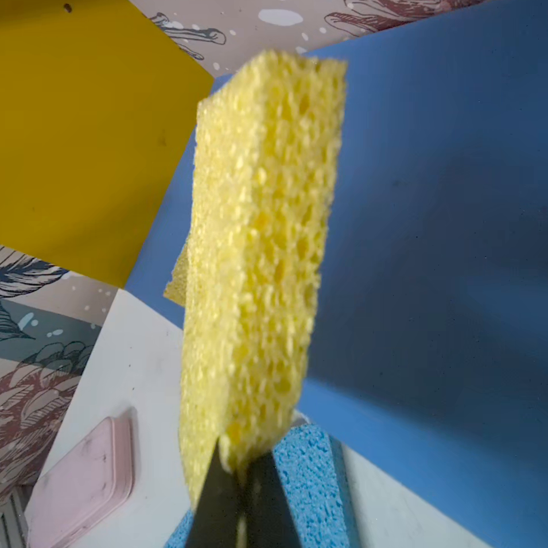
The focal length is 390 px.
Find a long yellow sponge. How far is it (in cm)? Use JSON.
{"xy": [272, 121], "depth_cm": 7.2}
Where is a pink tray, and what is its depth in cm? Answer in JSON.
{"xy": [85, 486], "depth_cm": 45.7}
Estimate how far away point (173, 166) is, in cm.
35.0
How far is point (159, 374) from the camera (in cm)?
49.0
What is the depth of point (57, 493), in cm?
49.6
